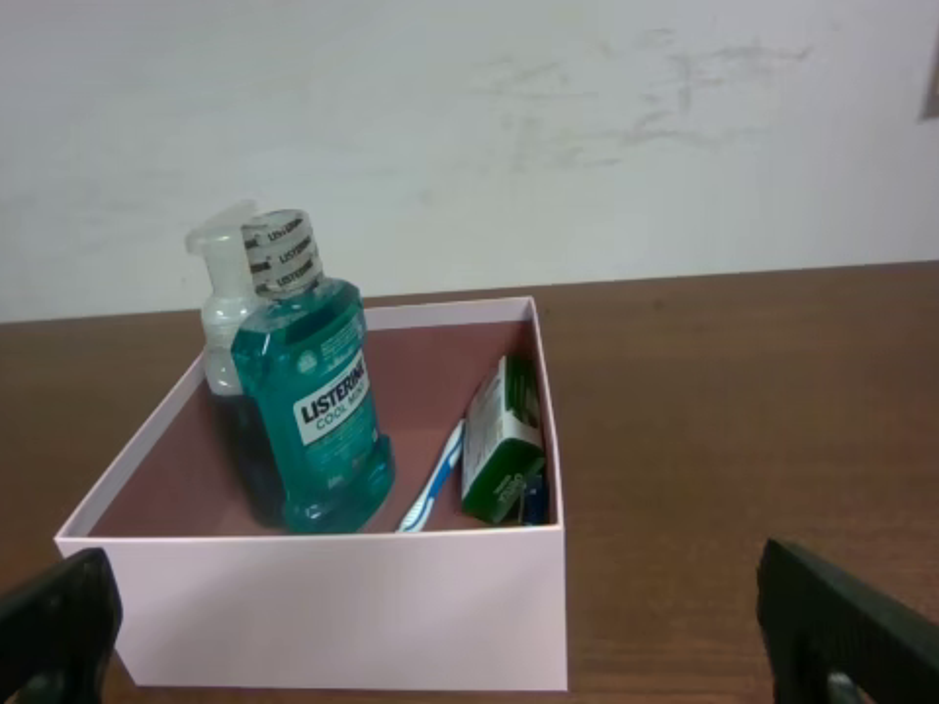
- Identify whether the mouthwash bottle at [313, 401] is left or right of the gripper in the image.
- Left
- After going 10 cm forward, am I still short of the mouthwash bottle at [313, 401]?
- Yes
